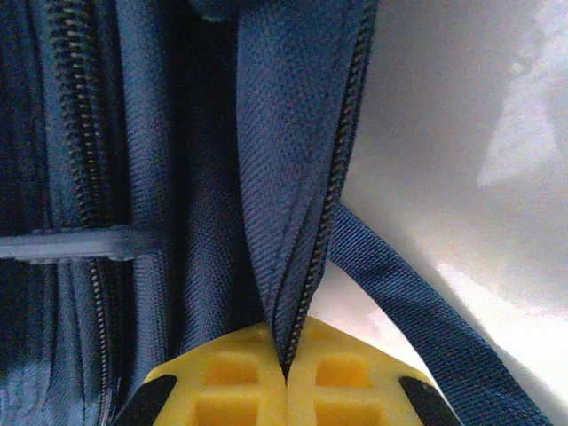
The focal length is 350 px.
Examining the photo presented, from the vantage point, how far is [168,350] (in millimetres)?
102

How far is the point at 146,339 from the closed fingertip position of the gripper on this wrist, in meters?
0.043

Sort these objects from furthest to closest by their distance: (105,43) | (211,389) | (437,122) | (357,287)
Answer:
(357,287)
(437,122)
(105,43)
(211,389)

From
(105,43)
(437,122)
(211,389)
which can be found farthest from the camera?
(437,122)

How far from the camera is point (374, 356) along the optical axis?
0.233 ft

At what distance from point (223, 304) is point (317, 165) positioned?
0.169ft

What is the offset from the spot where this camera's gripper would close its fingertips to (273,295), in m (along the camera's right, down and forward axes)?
(-0.003, -0.017, -0.024)

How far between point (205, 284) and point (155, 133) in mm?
42

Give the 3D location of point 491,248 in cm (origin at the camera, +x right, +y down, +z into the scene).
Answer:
(6.1, 1.1, 10.2)

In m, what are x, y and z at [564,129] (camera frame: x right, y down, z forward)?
(0.070, -0.021, 0.085)

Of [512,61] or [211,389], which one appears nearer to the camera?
[211,389]

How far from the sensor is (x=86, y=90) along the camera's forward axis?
80mm

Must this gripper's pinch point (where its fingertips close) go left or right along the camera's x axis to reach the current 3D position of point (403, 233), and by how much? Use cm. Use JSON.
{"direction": "right", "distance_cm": 4.0}

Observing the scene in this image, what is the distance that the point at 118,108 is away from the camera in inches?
3.40

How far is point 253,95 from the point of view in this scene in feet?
0.219

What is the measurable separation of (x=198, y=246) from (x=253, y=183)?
0.107 feet

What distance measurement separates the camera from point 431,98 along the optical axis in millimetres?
103

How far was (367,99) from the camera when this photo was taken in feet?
0.380

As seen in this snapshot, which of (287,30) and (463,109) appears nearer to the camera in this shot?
(287,30)

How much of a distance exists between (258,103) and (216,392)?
52mm

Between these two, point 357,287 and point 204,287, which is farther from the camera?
point 357,287

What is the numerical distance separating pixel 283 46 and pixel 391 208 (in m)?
0.074

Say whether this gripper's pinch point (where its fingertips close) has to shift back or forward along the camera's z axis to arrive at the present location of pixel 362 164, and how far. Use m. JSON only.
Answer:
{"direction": "forward", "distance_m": 0.029}

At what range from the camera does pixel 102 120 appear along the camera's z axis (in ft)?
0.276

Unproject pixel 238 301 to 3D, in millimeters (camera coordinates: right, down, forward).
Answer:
(-12, 25, 97)

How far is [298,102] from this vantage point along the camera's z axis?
6.2 cm
